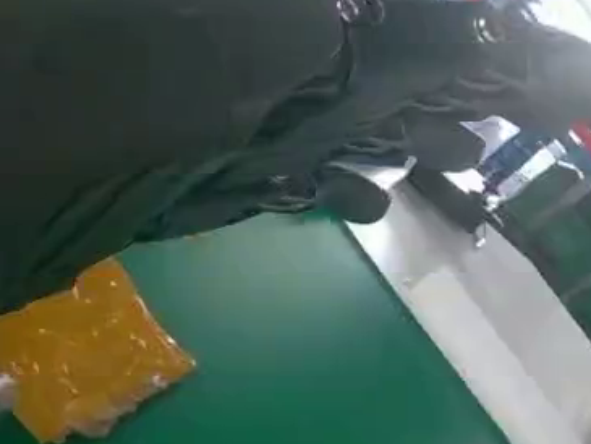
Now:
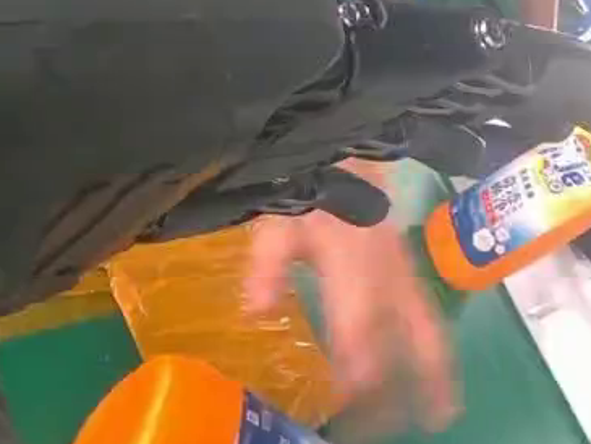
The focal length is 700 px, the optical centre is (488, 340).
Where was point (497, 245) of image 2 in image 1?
hidden
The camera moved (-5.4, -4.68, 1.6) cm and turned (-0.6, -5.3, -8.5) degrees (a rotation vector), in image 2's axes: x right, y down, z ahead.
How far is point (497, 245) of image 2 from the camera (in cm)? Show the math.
Same point in image 1: hidden, so can't triangulate
Estimated depth ≈ 62.4 cm
